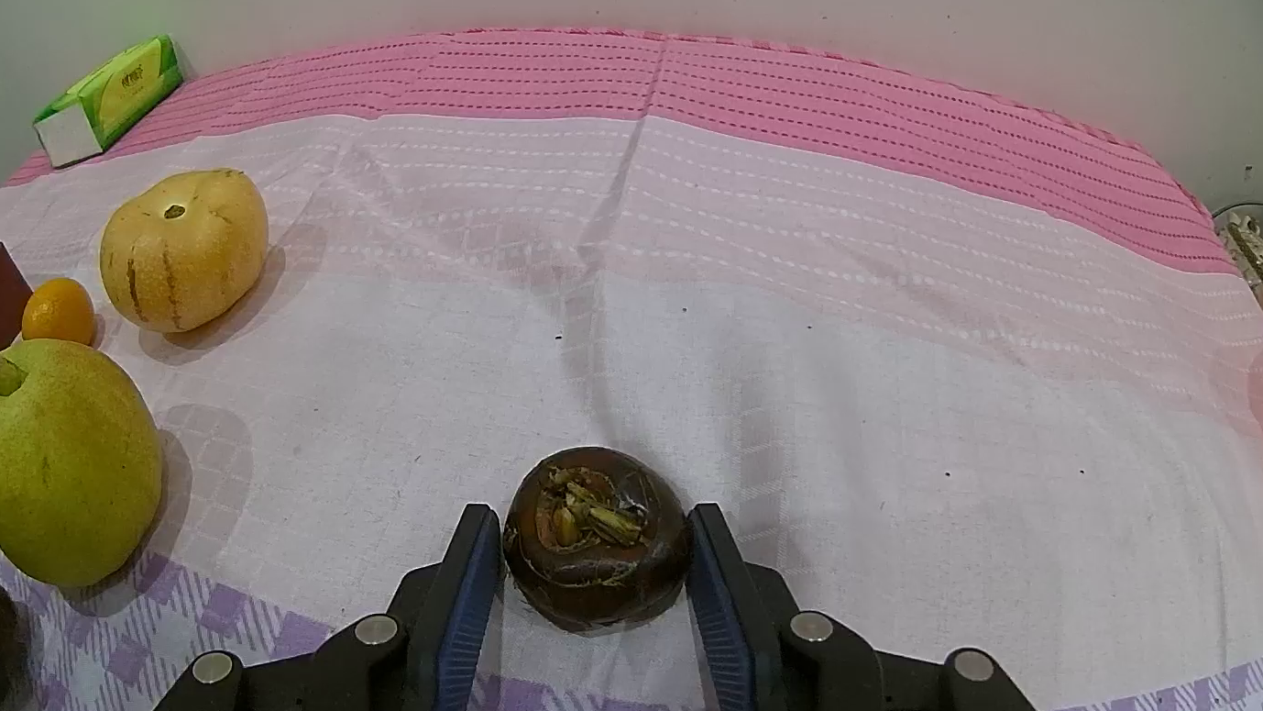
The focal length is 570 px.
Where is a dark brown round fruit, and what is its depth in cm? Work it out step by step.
Location: (594, 540)
Edges: (504, 553), (683, 519)
Span in pixels = √((683 - 504)² + (553 - 519)²) = 182 px
True span ≈ 3.6 cm
Depth = focal length · true span / span in pixels = 570 · 3.6 / 182 = 11.3 cm
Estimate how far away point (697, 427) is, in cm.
14.2
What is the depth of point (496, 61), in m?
0.316
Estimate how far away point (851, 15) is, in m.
0.300
